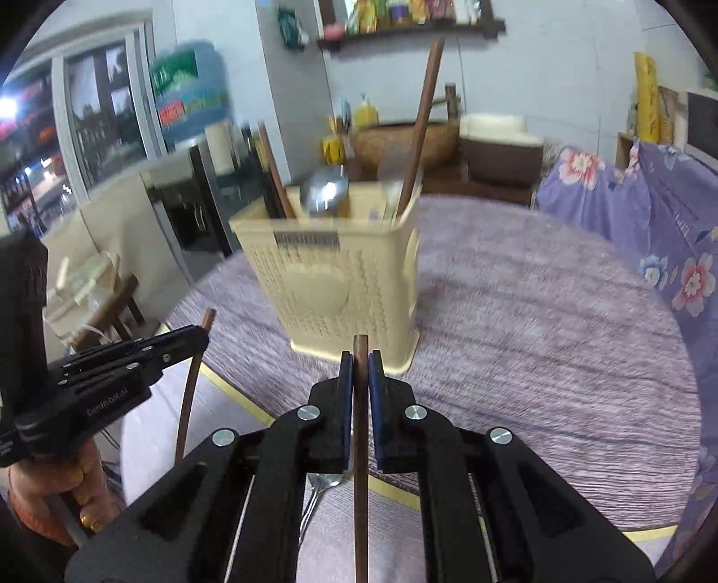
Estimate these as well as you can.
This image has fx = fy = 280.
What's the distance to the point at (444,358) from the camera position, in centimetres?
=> 25.4 centimetres
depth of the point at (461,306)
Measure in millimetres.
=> 306 millimetres
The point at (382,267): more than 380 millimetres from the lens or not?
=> nope
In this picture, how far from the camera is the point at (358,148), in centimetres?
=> 77.5 centimetres
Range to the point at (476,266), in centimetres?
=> 35.7 centimetres
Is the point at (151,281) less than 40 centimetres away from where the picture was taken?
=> nope
